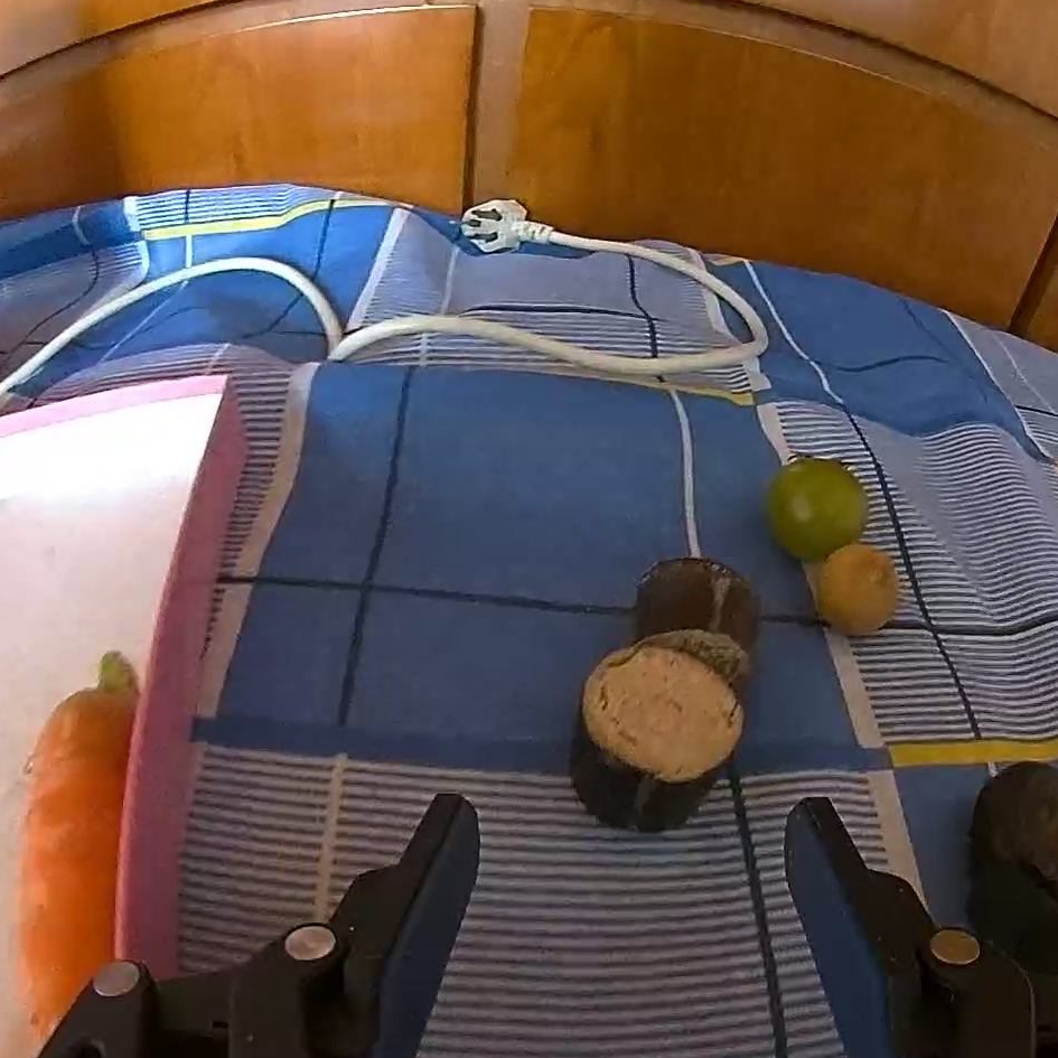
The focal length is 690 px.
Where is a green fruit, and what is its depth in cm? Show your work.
Location: (812, 502)
Opposite edges: (791, 462), (838, 548)
Span in pixels = sqrt((838 - 791)**2 + (548 - 462)**2) = 98 px
Actual span ~ 3.0 cm
Distance = focal length * actual span / span in pixels = 690 * 3.0 / 98 = 21.1 cm
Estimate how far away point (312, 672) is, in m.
0.155
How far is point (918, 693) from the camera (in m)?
0.185
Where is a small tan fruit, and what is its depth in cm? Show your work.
Location: (855, 582)
Opposite edges: (856, 543), (856, 634)
Span in pixels = 634 - 543 = 91 px
Actual span ~ 2.6 cm
Distance = focal length * actual span / span in pixels = 690 * 2.6 / 91 = 19.7 cm
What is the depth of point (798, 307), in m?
0.326
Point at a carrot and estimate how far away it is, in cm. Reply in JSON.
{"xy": [72, 805], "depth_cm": 9.0}
